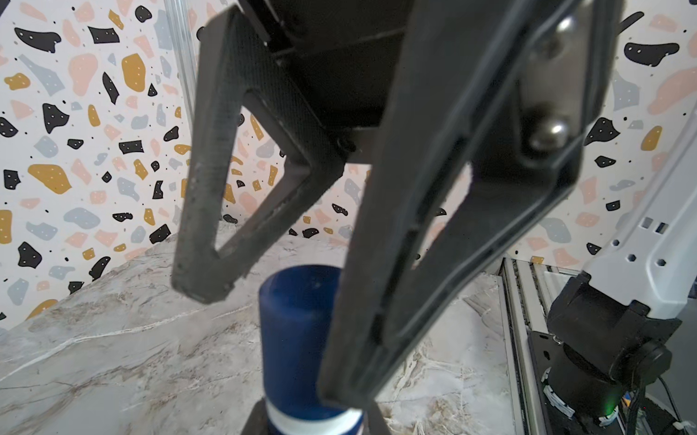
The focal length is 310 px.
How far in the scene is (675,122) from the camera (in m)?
0.528

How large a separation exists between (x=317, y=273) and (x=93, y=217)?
2.242ft

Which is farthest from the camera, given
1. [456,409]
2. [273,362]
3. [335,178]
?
[456,409]

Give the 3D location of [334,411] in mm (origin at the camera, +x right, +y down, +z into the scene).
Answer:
(-3, 40, 65)

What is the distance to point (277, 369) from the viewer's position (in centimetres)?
6.5

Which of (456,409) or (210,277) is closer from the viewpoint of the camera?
(210,277)

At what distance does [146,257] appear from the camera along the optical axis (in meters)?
0.618

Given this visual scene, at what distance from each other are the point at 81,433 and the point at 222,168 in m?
0.409

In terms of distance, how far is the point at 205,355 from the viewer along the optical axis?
40.3 centimetres

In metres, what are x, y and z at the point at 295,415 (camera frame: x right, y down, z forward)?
(-0.012, 0.041, 0.064)

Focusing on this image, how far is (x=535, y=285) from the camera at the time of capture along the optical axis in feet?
1.971

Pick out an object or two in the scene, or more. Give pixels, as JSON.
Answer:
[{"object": "dark blue glue stick", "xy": [300, 336]}]

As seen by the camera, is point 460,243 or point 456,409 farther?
point 456,409

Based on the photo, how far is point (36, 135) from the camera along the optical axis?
46.5 centimetres

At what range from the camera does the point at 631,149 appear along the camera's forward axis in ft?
1.810

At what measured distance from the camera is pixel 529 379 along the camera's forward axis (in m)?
0.401

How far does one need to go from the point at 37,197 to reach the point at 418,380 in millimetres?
647

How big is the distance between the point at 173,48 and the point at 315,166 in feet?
2.482
